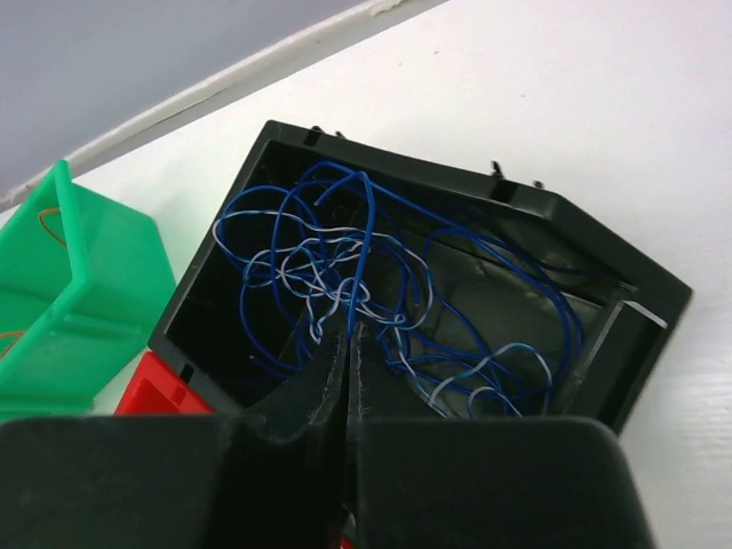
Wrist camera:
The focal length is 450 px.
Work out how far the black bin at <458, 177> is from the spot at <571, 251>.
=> 4.3 cm
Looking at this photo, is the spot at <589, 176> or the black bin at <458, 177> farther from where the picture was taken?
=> the spot at <589, 176>
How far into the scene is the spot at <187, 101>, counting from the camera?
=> 41.5 cm
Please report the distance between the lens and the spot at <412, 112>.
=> 26.9 cm
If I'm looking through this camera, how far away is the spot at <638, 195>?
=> 19.4 cm
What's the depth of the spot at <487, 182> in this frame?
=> 14.4 cm
